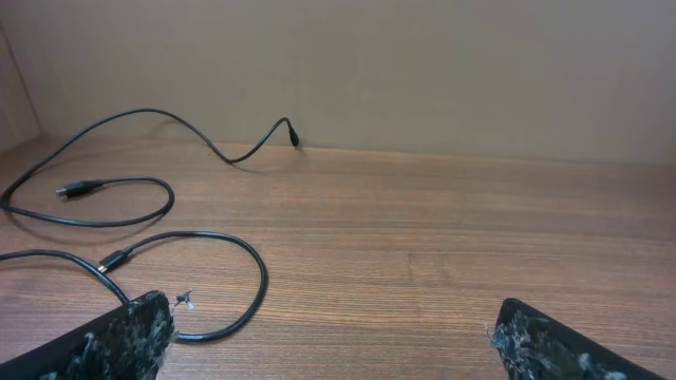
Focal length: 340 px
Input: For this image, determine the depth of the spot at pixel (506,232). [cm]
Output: 42.5 centimeters, roughly.
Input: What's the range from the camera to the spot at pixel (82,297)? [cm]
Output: Its depth is about 30.7 centimeters.
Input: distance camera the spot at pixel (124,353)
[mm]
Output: I'd say 76 millimeters.
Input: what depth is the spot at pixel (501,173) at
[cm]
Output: About 57.1 centimeters from the camera.
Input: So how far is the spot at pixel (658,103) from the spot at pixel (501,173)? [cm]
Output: It comes to 29.6 centimeters.
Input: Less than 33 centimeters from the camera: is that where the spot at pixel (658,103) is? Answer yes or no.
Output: no
